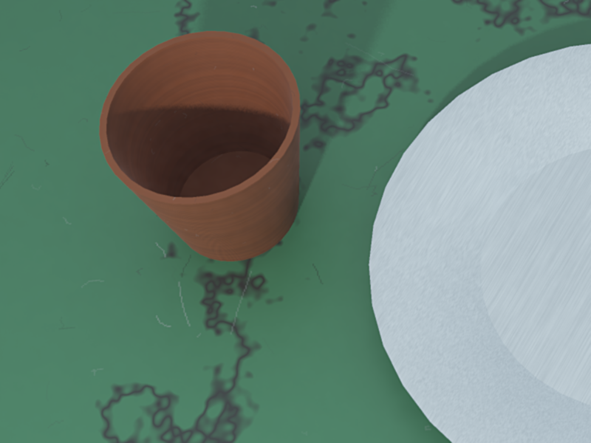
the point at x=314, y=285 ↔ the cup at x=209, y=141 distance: 0.086 meters
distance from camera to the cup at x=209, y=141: 0.568 meters
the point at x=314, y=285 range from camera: 0.540 meters
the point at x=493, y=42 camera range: 0.587 meters
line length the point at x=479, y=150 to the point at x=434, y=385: 0.114 meters
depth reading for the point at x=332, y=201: 0.559 meters
